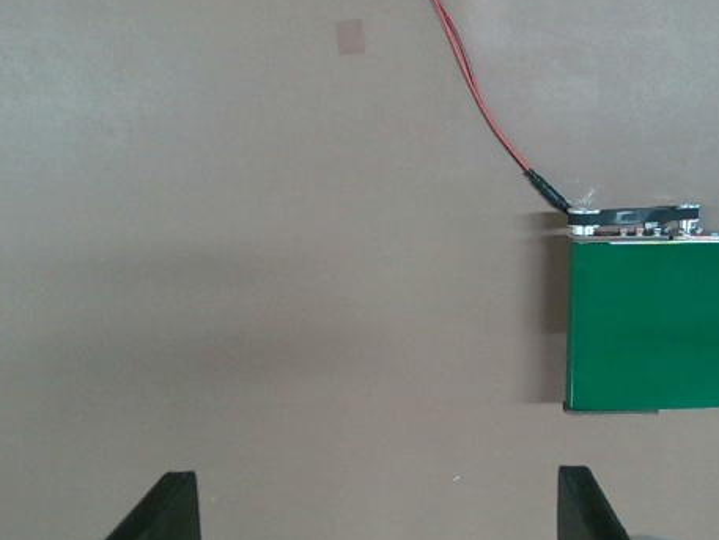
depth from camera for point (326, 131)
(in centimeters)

I'd say 55.8 cm.

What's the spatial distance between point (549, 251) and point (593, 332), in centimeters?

It comes to 9.3 cm.

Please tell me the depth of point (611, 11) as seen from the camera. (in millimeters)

I'd say 513 mm.

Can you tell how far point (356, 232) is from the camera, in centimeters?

Looks like 57.4 cm.

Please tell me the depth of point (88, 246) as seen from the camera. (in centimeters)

Roughly 59.9 cm from the viewpoint.

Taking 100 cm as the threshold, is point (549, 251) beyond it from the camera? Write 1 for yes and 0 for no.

0

